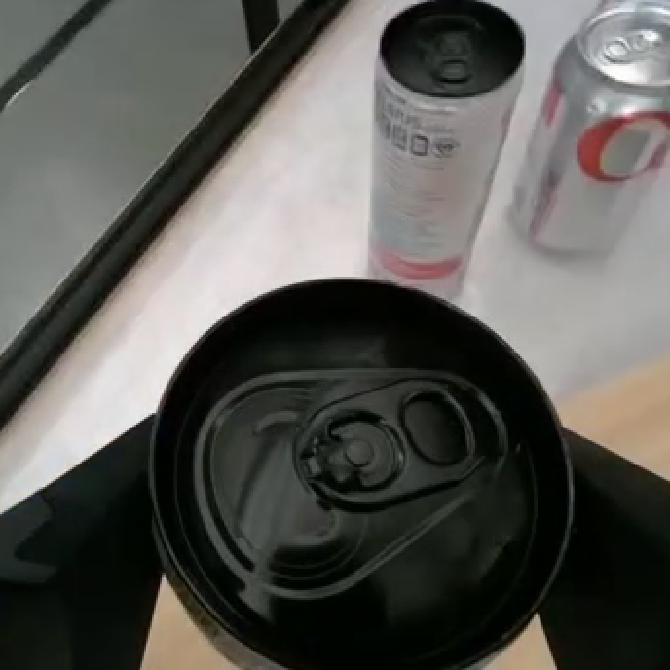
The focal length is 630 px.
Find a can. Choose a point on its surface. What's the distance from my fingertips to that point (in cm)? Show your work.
Where the fingertips would meet: pixel (325, 440), depth ~ 11.0 cm
Can: pixel (452, 39), depth ~ 23.9 cm
Ahead = object depth - fingertip depth = 23.9 - 11.0 = 12.9 cm
Right of the fingertips ~ 6.1 cm
Down from the fingertips ~ -13.0 cm
Distance = sqrt(ahead**2 + right**2 + down**2) = sqrt(12.9**2 + 6.1**2 + (-13.0)**2) = 19.3 cm
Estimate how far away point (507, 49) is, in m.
0.234
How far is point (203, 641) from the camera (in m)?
0.251
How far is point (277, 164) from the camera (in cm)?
42.7
